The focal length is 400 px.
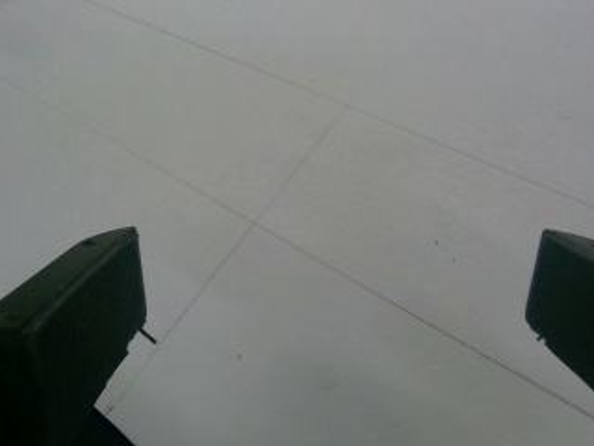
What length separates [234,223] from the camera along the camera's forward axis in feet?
0.69

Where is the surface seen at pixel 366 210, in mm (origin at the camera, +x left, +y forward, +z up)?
(-36, 207, 6)

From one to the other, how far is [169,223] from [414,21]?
208 millimetres

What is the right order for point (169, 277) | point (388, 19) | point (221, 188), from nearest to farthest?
point (169, 277) → point (221, 188) → point (388, 19)

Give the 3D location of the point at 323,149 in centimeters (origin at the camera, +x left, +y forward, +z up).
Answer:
(-1.5, 22.8, 4.1)

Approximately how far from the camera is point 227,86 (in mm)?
259

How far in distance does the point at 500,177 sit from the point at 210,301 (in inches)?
6.27

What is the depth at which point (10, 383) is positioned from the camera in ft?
0.18

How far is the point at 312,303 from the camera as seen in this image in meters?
0.19

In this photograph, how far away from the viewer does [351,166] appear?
0.724ft

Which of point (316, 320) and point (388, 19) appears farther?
point (388, 19)

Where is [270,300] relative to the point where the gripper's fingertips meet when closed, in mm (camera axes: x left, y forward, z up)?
(21, 78, -30)

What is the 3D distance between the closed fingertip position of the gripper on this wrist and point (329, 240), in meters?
0.09

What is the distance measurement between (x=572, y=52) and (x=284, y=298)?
228 mm

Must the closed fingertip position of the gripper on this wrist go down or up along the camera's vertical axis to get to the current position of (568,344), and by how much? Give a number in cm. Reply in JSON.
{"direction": "down", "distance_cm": 1.9}

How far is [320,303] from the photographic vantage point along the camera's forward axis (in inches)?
7.36

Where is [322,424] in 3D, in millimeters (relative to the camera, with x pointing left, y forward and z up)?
(-10, 163, -82)

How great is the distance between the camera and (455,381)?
165 mm

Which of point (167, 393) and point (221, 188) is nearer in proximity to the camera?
point (167, 393)

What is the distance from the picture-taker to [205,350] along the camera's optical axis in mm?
182

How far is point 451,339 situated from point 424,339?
0.01m

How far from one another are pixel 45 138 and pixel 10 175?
0.101ft

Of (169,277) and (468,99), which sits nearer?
(169,277)

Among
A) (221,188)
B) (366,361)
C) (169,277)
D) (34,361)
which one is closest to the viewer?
(34,361)

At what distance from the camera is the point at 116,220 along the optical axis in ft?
0.72

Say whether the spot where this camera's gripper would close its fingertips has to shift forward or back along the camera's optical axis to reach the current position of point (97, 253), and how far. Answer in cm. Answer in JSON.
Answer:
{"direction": "back", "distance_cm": 3.7}

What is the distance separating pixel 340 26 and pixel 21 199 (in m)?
0.23
